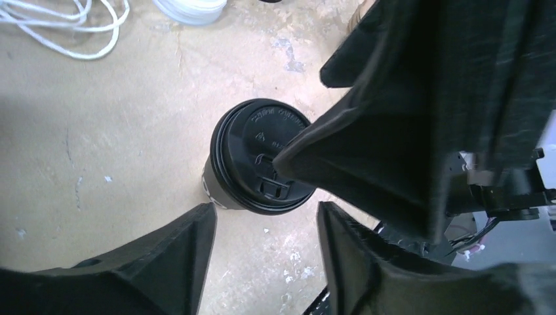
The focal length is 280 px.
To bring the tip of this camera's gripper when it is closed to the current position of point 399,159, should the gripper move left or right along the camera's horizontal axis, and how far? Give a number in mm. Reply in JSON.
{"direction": "right", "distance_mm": 50}

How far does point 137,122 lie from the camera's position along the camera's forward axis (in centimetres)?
28.2

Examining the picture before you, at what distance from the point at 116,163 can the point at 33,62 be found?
11.7 centimetres

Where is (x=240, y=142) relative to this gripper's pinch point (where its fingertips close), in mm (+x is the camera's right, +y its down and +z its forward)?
(-20, -37, 43)

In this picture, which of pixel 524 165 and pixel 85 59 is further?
pixel 85 59

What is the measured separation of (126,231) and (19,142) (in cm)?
11.4

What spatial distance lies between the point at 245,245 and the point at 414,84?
26.2cm

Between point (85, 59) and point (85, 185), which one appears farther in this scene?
point (85, 59)

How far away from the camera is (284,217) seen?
328 millimetres

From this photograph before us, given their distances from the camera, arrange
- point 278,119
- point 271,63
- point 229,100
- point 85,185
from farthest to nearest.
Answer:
1. point 271,63
2. point 229,100
3. point 85,185
4. point 278,119

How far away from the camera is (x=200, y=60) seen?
1.091ft

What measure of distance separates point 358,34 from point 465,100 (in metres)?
0.102

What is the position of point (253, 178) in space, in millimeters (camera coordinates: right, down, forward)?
(-19, 12, 187)

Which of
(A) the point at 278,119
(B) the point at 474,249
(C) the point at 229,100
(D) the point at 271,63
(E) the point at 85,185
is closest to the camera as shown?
(A) the point at 278,119

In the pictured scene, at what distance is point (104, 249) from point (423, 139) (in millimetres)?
265

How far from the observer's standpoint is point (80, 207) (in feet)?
0.796

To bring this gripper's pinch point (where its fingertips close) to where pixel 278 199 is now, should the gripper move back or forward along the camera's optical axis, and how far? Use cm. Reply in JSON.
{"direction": "forward", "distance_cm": 4.4}

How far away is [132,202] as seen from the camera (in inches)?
10.32

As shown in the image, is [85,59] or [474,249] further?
[474,249]

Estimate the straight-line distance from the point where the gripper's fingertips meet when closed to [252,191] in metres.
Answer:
0.039

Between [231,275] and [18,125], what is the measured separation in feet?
0.761

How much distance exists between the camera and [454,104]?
70 mm

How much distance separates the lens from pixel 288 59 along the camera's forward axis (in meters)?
0.394

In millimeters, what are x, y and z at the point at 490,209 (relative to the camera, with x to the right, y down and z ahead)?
(272, 64, 364)

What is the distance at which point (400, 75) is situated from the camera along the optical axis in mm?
73

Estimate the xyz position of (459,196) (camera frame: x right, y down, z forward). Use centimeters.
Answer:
(25.7, 5.2, 40.4)

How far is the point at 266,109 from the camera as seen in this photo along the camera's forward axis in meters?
0.211
